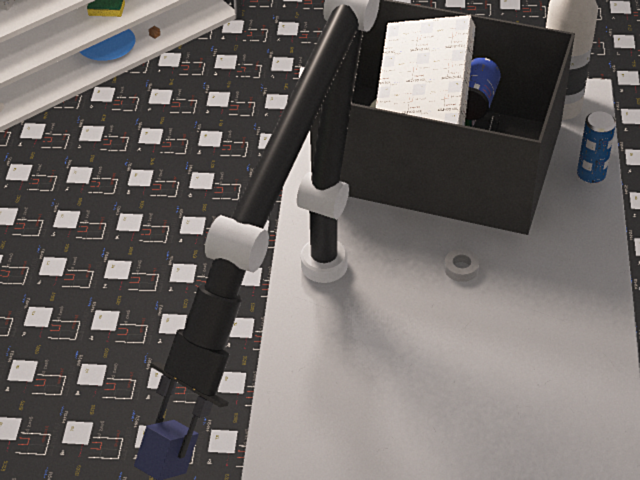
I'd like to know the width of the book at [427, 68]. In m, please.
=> 0.16
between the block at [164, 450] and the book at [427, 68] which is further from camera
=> book
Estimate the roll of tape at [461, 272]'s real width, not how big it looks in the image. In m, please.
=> 0.06
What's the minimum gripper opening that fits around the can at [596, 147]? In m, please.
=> 0.05
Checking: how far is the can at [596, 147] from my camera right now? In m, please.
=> 2.41
